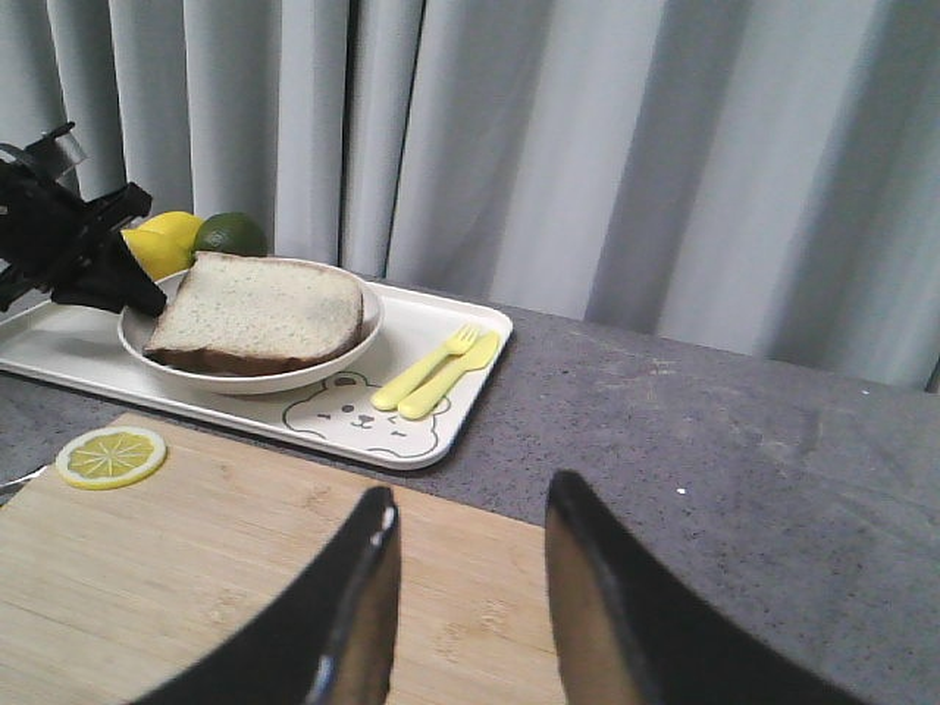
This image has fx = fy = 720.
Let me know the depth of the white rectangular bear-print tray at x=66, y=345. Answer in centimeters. 57.4 centimeters
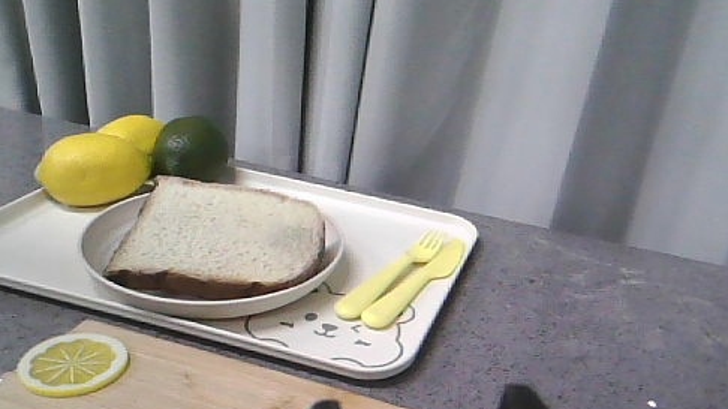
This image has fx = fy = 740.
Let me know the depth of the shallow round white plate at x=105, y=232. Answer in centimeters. 57.8 centimeters
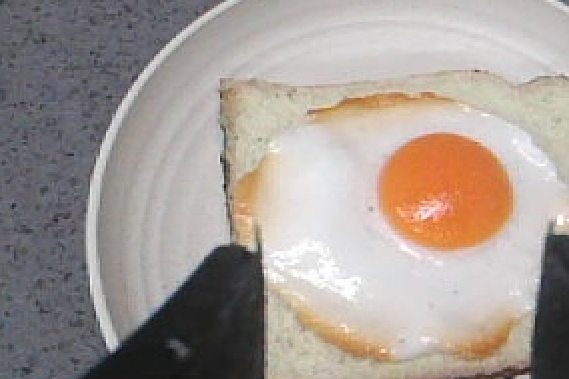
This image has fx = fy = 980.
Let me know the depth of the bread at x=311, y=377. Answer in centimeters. 27.3 centimeters
